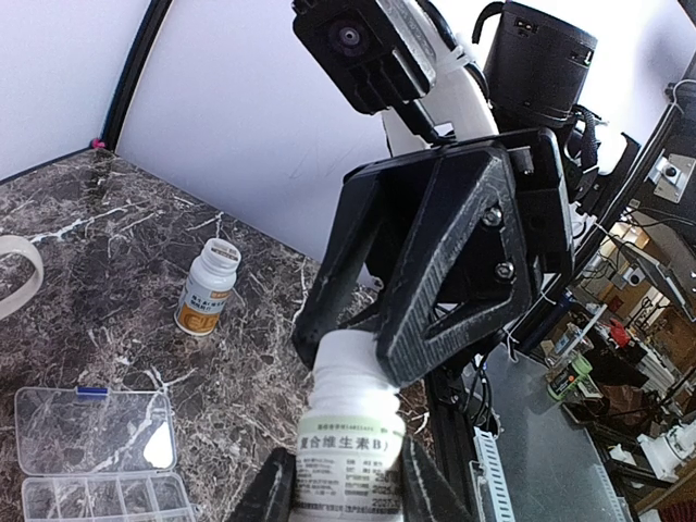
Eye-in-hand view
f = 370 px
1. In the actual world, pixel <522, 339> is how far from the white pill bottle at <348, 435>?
88.3 centimeters
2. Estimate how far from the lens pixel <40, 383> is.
24.0 centimeters
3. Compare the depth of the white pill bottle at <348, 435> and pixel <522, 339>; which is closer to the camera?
the white pill bottle at <348, 435>
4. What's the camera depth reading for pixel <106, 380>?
28.6 centimeters
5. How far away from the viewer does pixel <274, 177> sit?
70.0 centimeters
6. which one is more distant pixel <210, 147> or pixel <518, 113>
pixel <210, 147>
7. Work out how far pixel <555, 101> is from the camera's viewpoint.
16.3 centimeters
